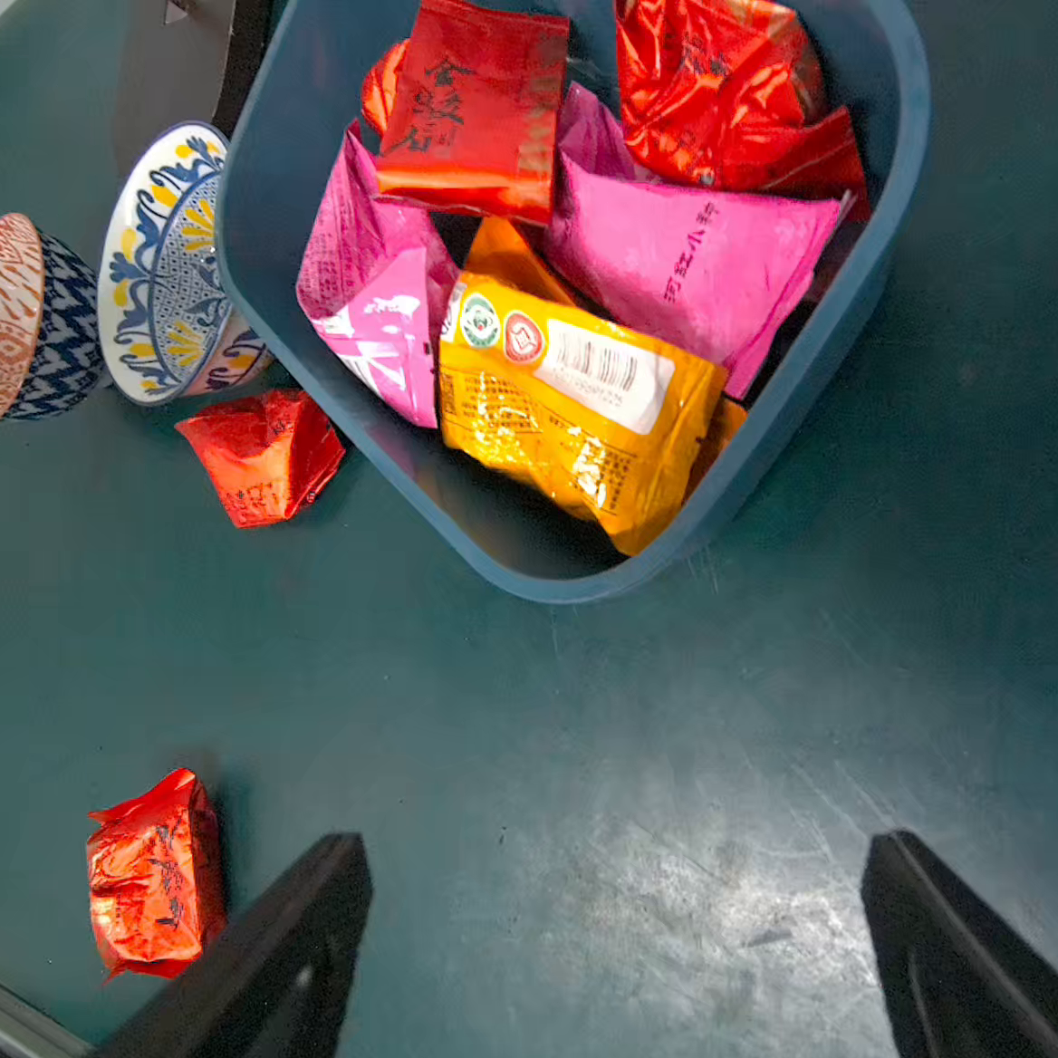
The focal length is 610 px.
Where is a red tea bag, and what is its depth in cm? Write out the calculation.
Position in the image: (467, 145)
Opposite edges: (395, 97), (556, 120)
Size in pixels = √((556 − 395)² + (120 − 97)²) = 163 px
True size ≈ 5.8 cm
Distance = focal length × true size ÷ size in pixels = 610 × 5.8 ÷ 163 = 21.7 cm
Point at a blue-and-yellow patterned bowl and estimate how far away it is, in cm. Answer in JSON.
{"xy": [177, 341], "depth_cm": 32.1}
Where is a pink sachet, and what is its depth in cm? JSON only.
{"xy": [389, 333], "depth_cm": 20.1}
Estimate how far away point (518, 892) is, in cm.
23.8
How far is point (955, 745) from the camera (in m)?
0.178
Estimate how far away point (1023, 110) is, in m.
0.183
